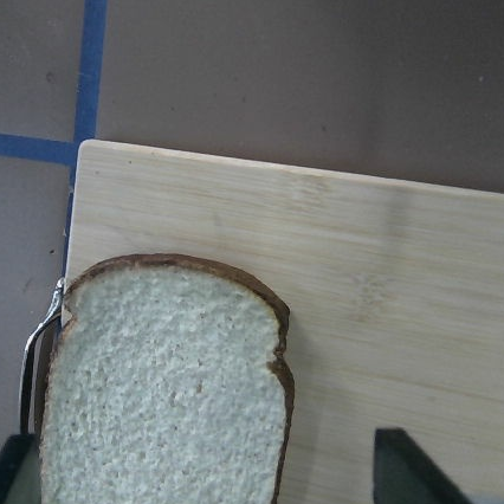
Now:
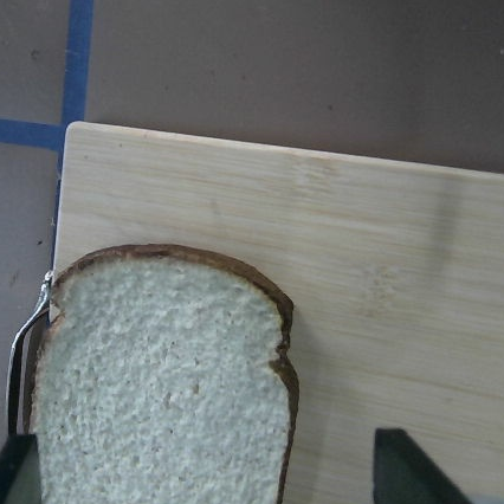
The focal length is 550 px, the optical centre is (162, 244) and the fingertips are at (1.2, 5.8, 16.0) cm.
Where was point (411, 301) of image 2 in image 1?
[397, 307]
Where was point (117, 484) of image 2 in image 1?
[125, 478]
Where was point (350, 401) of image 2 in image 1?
[342, 400]
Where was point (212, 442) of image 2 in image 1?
[213, 438]
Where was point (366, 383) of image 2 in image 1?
[356, 383]
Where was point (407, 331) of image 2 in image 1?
[394, 335]
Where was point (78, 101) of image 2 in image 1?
[90, 119]
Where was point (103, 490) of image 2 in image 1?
[111, 484]
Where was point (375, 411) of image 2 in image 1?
[365, 409]
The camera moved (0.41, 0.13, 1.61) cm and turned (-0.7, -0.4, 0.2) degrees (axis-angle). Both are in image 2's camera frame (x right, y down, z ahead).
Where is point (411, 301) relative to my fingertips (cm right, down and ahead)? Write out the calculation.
Same point in image 1: (397, 307)
Lens distortion: small, but the shift is too small to rely on once the turn is undone
Estimated depth ≈ 19.0 cm
Right of the camera = (x - centre x) · depth / focal length = (411 - 162) · 19.0 / 550 = 8.6 cm
Down from the camera = (y - centre y) · depth / focal length = (301 - 244) · 19.0 / 550 = 2.0 cm
From the fingertips = (right, down, depth) - fingertips = (8.6, 2.0, 19.0) - (1.2, 5.8, 16.0) = (7.4, -3.8, 3.0) cm
Between the fingers? no
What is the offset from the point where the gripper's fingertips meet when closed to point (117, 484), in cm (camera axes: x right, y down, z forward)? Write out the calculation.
Same point in image 1: (125, 478)
Lens distortion: small
With the camera's turn undone = (125, 478) rotated by (0.7, 0.4, -0.2) degrees = (130, 470)
Shift in y = 470 - 484 = -14 px
Pixels from centre = 470 - 244 = 226 px
Depth = (focal length · move down - pixels from centre · move ahead) / shift = (550 · 0.13 - 226 · 1.61) / (-14) = (71.5 - 363.86) / (-14) = -292.36 / (-14) = 20.9 cm
Right of the camera = (x - centre x) · depth / focal length = (117 - 162) · 20.9 / 550 = -1.7 cm
Down from the camera = (y - centre y) · depth / focal length = (484 - 244) · 20.9 / 550 = 9.1 cm
From the fingertips = (right, down, depth) - fingertips = (-1.7, 9.1, 20.9) - (1.2, 5.8, 16.0) = (-2.9, 3.3, 4.9) cm
Between the fingers? no
